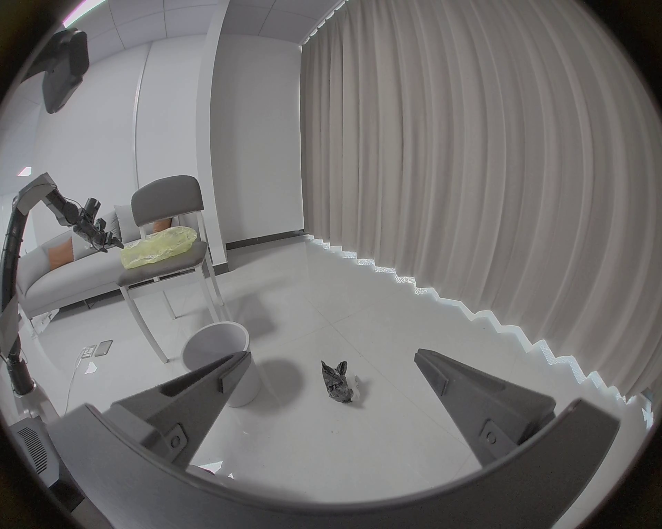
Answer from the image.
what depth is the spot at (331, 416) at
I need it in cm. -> It's about 46.7 cm away.
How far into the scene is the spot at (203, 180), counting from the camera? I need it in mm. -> I'd say 1157 mm.
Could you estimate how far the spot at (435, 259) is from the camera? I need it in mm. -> About 1034 mm.
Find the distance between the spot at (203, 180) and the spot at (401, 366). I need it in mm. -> Close to 1775 mm.
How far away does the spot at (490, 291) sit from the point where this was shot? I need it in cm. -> Roughly 74.4 cm.
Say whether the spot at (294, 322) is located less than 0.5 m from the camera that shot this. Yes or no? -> no
